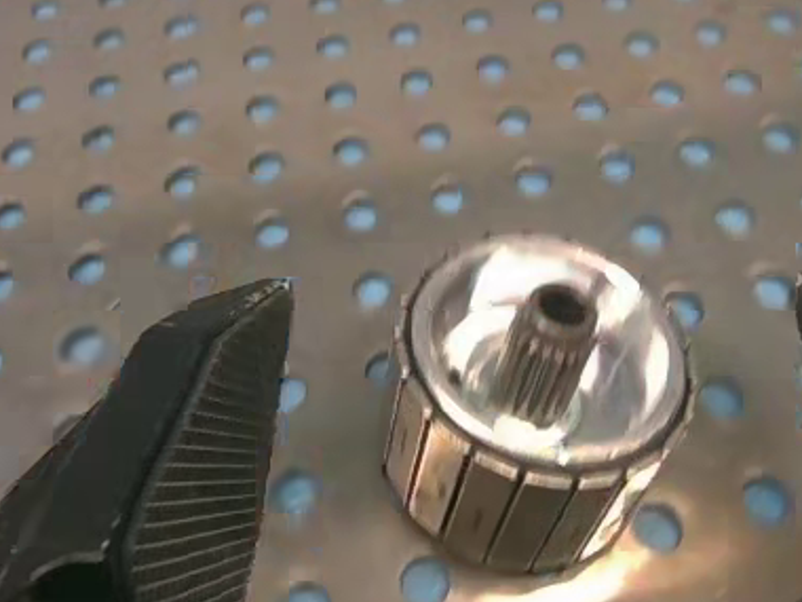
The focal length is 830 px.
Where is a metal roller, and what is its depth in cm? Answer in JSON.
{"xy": [539, 368], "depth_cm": 9.8}
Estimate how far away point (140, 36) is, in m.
0.196
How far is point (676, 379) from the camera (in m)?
0.103
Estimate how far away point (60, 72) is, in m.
0.189
